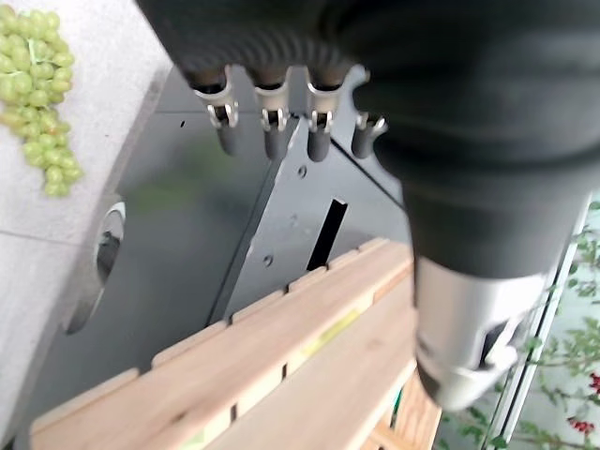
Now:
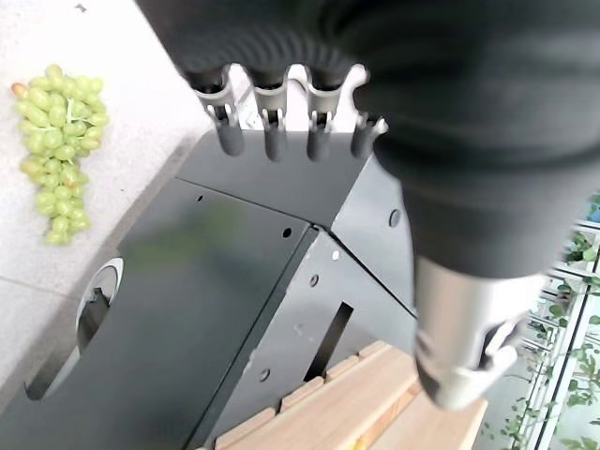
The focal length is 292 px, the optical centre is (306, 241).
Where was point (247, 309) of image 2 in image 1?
[242, 207]
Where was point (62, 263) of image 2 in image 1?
[67, 215]
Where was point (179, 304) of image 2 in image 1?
[181, 221]
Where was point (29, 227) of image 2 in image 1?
[26, 182]
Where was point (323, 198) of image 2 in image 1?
[300, 87]
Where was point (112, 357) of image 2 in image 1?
[132, 280]
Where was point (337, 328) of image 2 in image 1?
[333, 222]
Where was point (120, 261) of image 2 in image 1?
[122, 204]
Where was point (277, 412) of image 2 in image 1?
[285, 293]
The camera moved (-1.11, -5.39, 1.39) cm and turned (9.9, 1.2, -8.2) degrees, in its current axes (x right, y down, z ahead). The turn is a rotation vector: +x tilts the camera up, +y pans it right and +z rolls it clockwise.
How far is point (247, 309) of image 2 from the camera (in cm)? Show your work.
Same point in image 1: (242, 207)
Lens distortion: small
Without the rotation = (242, 207) rotated by (-9.9, -1.2, 8.2) degrees = (238, 248)
Parallax in y = 248 - 309 = -61 px
Pixels from centre = 248 - 241 = 7 px
Depth = (focal length * move down - pixels from centre * move ahead) / parallax = (292 * (-5.39) - 7 * 1.39) / (-61) = (-1573.88 - 9.73) / (-61) = -1583.61 / (-61) = 26.0 cm
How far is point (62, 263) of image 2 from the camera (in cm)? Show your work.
Same point in image 1: (67, 215)
Lens distortion: small
Without the rotation = (67, 215) rotated by (-9.9, -1.2, 8.2) degrees = (62, 231)
Parallax in y = 231 - 263 = -32 px
Pixels from centre = 231 - 241 = -10 px
Depth = (focal length * move down - pixels from centre * move ahead) / parallax = (292 * (-5.39) - (-10) * 1.39) / (-32) = (-1573.88 - (-13.9)) / (-32) = -1559.98 / (-32) = 48.7 cm
